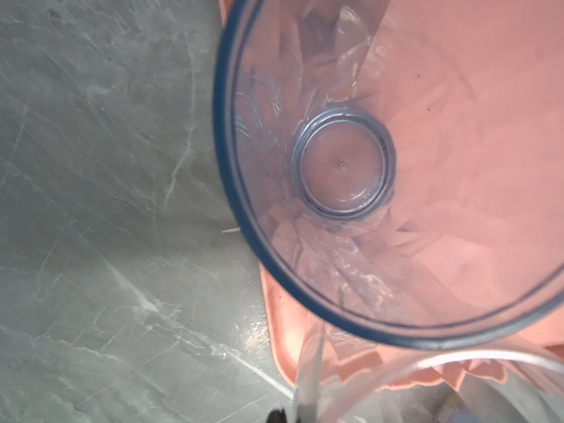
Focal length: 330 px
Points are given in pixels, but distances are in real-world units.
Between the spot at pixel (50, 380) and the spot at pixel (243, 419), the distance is 5.1 inches.
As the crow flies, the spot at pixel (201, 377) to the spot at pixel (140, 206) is 4.4 inches.
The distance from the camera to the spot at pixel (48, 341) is 8.5 inches.
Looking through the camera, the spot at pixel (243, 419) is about 8.4 inches away.
